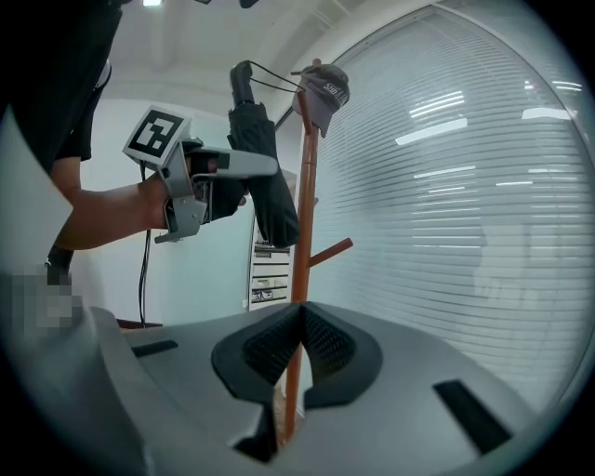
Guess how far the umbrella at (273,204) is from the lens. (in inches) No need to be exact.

7

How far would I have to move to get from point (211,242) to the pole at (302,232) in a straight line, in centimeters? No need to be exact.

126

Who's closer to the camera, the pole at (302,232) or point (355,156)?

pole at (302,232)

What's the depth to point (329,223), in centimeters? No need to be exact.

56

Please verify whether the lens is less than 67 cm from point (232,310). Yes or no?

No

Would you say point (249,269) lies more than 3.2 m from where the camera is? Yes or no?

No

